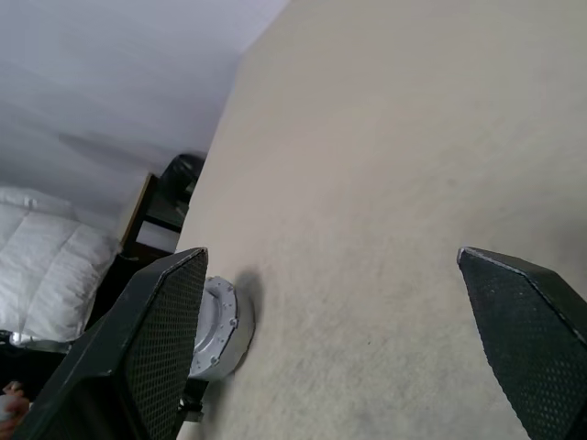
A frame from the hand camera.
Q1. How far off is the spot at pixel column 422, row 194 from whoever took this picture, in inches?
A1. 8.2

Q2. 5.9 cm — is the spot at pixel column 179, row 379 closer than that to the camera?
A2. no

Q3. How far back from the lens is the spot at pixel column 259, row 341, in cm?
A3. 30.1

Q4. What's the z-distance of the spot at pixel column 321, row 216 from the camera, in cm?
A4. 29.0

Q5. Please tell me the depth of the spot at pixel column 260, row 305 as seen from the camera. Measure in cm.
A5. 32.1

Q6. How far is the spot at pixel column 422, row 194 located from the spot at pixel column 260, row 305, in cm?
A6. 17.7

